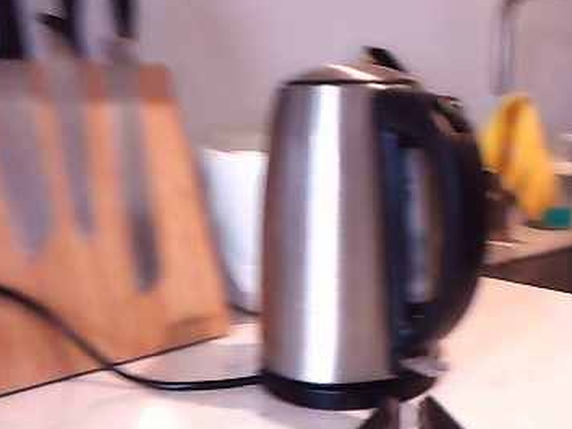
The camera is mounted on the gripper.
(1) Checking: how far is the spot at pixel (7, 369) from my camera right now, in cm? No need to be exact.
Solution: 63 cm.
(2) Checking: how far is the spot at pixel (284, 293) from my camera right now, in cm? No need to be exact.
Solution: 54 cm.
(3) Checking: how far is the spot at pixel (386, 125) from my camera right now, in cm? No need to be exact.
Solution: 50 cm.
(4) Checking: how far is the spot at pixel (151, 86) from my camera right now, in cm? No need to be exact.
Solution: 70 cm.
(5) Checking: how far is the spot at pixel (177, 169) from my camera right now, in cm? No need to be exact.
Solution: 72 cm.
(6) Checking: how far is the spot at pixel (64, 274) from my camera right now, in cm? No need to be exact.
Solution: 66 cm.
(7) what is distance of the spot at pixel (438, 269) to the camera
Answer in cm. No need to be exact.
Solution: 49 cm.
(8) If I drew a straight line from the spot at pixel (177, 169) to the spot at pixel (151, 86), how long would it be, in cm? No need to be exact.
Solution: 8 cm.
